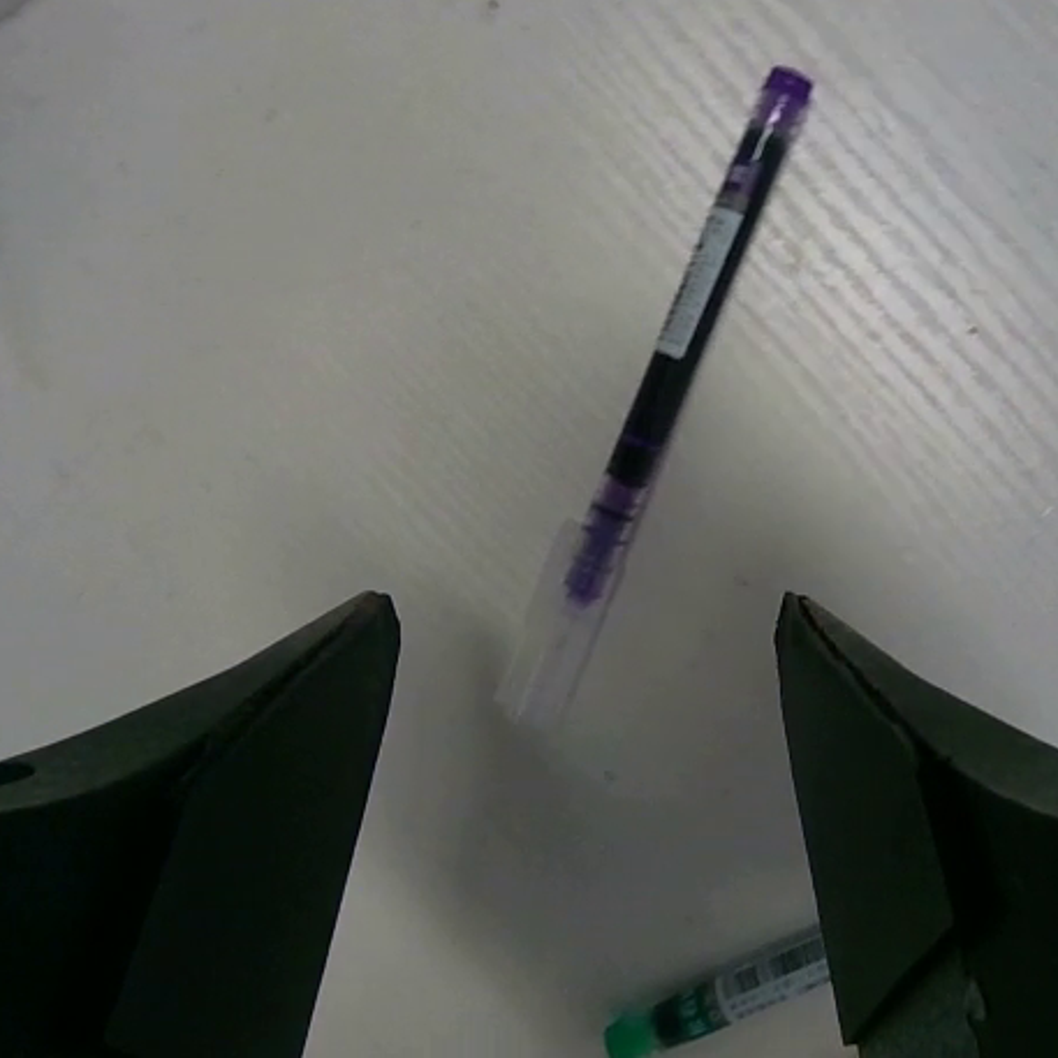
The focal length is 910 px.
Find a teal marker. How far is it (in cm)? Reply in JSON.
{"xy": [785, 971], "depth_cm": 19.5}
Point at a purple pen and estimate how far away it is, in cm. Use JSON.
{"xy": [584, 570], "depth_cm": 19.3}
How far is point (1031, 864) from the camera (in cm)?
6.1
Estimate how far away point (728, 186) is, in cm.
17.6
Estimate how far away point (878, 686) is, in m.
0.105
